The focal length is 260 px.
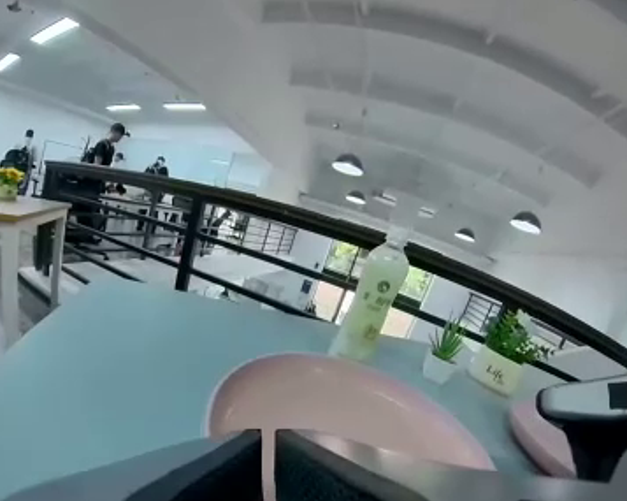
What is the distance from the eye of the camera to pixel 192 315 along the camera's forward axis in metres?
0.368

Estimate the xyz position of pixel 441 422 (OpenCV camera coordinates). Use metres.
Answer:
(0.139, 0.168, 0.231)

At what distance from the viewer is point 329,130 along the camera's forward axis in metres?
5.677

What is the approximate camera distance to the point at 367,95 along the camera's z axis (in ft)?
14.434

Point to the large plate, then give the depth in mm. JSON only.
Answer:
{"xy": [371, 401], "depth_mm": 266}

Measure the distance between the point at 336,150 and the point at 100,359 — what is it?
6.638m

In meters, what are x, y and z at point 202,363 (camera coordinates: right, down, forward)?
(-0.122, 0.125, 0.261)

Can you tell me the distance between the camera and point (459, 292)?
257.51 inches

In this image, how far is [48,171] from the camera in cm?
135.4

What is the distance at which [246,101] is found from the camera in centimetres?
365.6

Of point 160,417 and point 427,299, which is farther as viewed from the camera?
point 427,299

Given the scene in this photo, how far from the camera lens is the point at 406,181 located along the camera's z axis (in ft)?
20.739

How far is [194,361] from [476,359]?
61.1cm

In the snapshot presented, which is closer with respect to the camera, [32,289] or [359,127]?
[32,289]

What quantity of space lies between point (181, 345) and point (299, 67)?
198.36 inches

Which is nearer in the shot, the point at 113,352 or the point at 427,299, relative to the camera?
the point at 113,352

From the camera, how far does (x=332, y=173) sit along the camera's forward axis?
22.717 ft

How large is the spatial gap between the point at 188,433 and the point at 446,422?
0.248 meters
